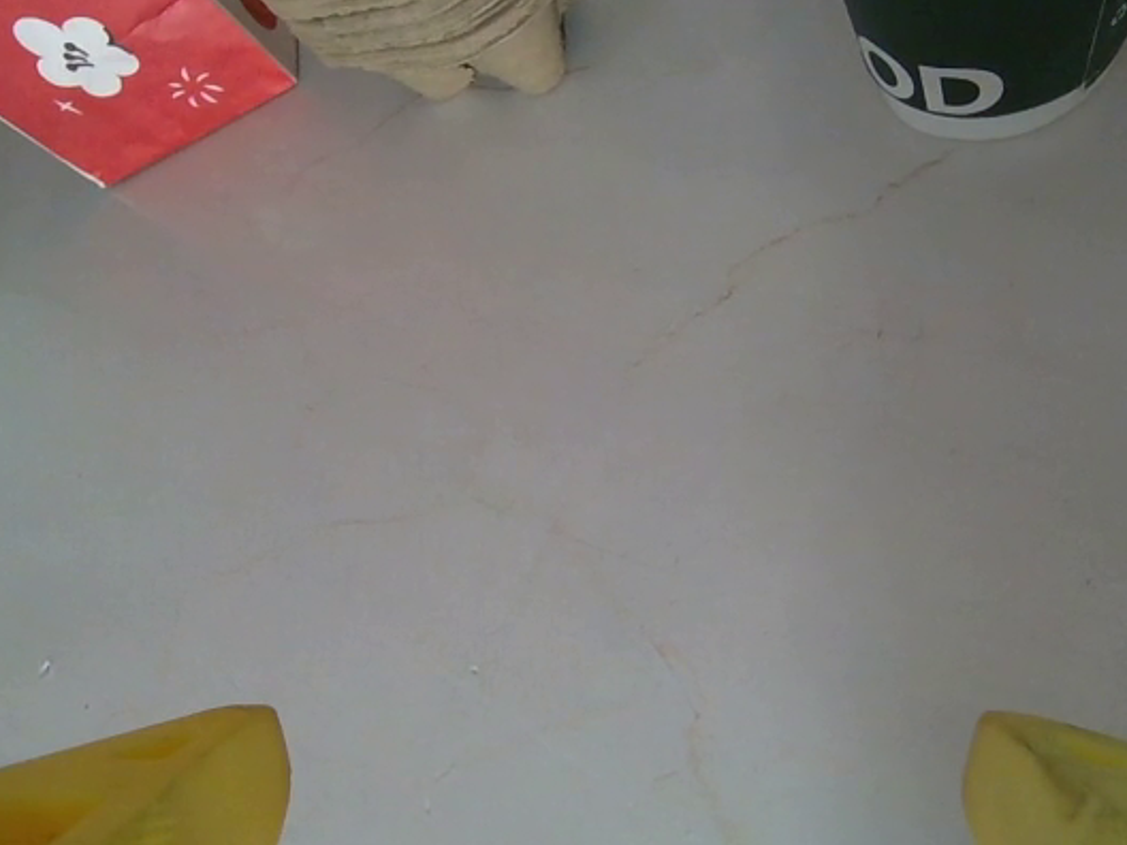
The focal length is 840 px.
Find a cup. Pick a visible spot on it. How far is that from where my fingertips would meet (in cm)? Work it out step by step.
Where the fingertips would meet: pixel (626, 752), depth ≈ 9.4 cm
Cup: pixel (987, 37), depth ≈ 17.9 cm
Forward = object depth - fingertip depth = 17.9 - 9.4 = 8.5 cm
Right of the fingertips ≈ 7.9 cm
Down from the fingertips ≈ -12.3 cm
Straight-line distance = sqrt(forward^2 + right^2 + down^2) = sqrt(8.5^2 + 7.9^2 + (-12.3)^2) = 16.9 cm
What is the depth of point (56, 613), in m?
0.29
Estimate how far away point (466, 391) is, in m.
0.26
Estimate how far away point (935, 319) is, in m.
0.20
